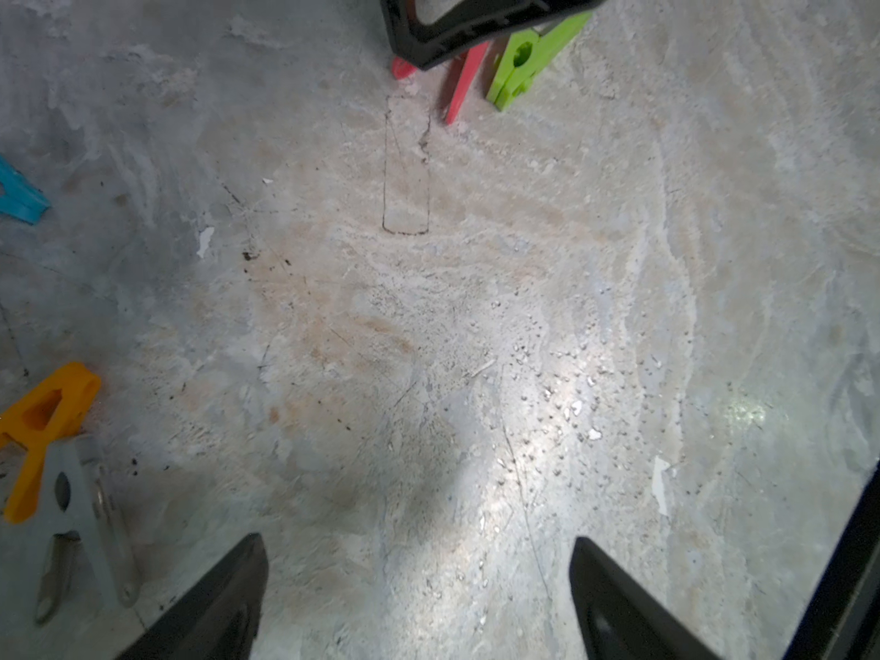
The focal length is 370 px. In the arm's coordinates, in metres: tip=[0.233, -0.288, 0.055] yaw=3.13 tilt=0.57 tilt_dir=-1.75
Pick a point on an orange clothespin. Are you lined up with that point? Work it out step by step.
Orange clothespin: pixel (27, 434)
Spot straight below the gripper: (405, 487)
Error right in the picture ≈ -0.124 m
Error up in the picture ≈ 0.024 m
Picture right, in the arm's axes = (cos(yaw), sin(yaw)) = (cos(3.13), sin(3.13)) = (-1.000, 0.012)
Picture up, in the arm's axes = (-sin(yaw), cos(yaw)) = (-0.012, -1.000)
Move = error right × picture right + error up × picture up = -0.124 × (-1.000, 0.012) + 0.024 × (-0.012, -1.000) = (0.124, -0.025) m
New position = tip + move = (0.233, -0.288) + (0.124, -0.025) = (0.357, -0.313) m
Distance to move = √(0.124² + (-0.025)²) = 0.126 m
Lined up (within 0.02 m)? 0.126 ≥ 0.02, so no
